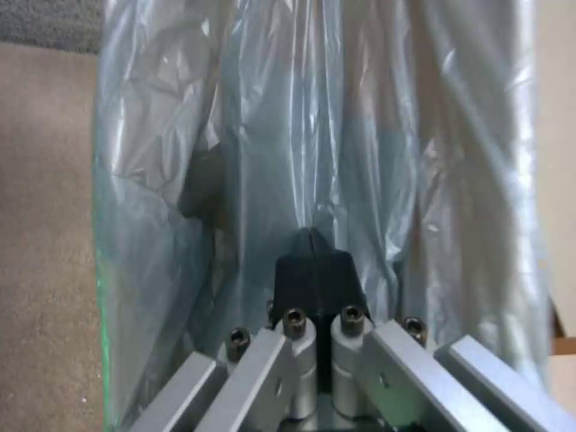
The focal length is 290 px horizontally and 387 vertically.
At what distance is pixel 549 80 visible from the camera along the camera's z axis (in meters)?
0.275
